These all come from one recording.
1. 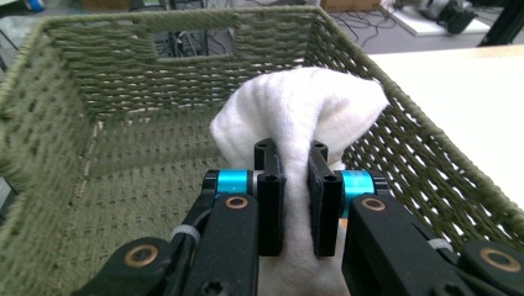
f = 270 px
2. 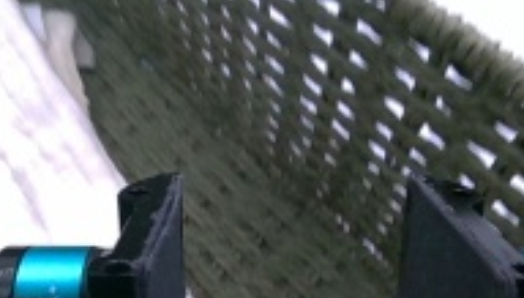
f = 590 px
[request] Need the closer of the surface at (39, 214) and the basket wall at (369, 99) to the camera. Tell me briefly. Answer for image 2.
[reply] The basket wall at (369, 99).
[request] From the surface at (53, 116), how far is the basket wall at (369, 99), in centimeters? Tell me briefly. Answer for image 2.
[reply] Approximately 11.2 centimeters.
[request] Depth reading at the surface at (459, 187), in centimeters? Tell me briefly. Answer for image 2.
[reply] Estimated at 9.9 centimeters.
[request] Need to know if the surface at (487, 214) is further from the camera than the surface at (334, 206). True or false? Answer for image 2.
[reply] false
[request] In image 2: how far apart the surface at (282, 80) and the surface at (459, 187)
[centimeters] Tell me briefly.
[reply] About 9.8 centimeters apart.
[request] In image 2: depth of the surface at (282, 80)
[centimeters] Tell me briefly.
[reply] It's roughly 18.9 centimeters from the lens.
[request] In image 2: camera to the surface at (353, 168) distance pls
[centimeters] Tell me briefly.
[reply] Around 18.9 centimeters.
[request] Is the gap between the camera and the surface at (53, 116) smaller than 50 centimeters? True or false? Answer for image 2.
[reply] true
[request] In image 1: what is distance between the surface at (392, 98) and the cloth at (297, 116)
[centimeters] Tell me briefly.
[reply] About 11.2 centimeters, straight-line.
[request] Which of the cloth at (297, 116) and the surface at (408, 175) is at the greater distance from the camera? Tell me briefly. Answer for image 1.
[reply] It would be the surface at (408, 175).
